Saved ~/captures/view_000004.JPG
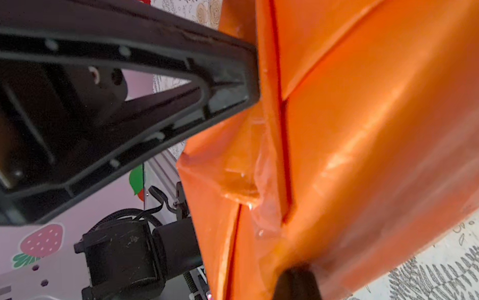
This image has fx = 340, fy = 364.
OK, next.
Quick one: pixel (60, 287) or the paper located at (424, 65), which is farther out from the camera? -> pixel (60, 287)
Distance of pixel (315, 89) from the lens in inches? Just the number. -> 2.9
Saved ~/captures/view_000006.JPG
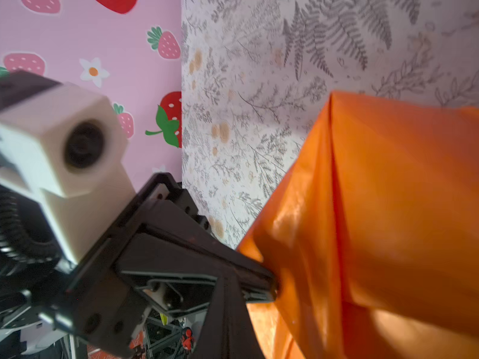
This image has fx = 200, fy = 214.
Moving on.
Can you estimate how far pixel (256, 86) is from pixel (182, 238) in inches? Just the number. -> 9.7
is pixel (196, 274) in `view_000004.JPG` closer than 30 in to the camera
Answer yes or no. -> Yes
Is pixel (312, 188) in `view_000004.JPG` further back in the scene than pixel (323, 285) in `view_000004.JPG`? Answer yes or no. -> No
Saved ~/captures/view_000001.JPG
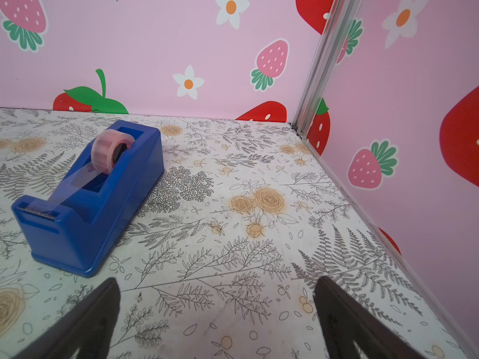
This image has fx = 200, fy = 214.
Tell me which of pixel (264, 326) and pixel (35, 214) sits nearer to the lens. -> pixel (35, 214)
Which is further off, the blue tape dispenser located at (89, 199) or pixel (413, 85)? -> pixel (413, 85)
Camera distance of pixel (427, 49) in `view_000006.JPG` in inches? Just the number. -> 5.7
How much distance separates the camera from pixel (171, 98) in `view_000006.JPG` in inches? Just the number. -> 23.6
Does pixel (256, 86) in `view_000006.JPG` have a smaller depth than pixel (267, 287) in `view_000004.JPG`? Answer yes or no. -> No
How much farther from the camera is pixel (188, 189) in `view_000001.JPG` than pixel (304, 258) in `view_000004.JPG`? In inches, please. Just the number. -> 7.0
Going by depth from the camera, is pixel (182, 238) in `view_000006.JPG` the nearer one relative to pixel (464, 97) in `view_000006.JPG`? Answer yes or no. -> Yes
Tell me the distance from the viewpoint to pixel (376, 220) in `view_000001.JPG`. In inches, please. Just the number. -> 13.3
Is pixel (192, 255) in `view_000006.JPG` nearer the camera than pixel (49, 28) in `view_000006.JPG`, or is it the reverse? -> pixel (192, 255) in `view_000006.JPG`
